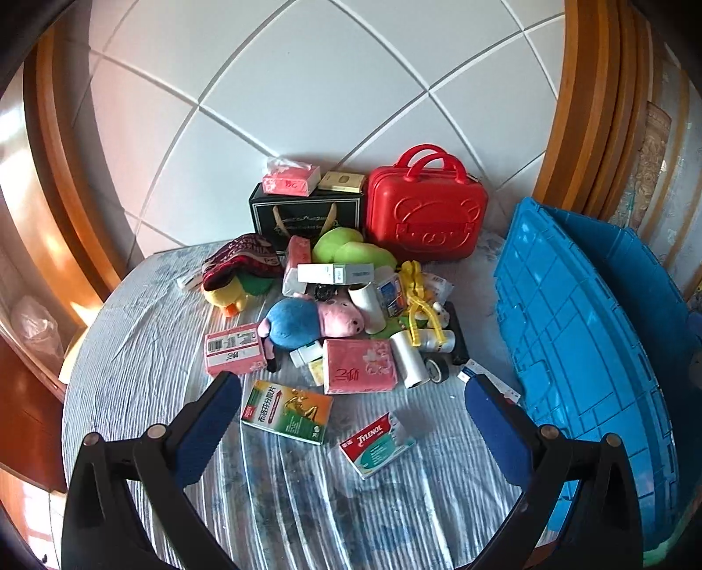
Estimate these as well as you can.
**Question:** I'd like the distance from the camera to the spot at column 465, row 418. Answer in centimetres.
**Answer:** 42.6 cm

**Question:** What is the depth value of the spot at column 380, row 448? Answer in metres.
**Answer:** 0.379 m

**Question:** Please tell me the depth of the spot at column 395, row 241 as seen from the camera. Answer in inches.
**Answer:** 24.7 in

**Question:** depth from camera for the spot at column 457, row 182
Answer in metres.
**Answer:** 0.565 m

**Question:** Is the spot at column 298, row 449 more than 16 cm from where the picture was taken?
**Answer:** yes

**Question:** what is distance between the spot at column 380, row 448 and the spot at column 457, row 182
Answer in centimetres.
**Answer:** 58.5 cm

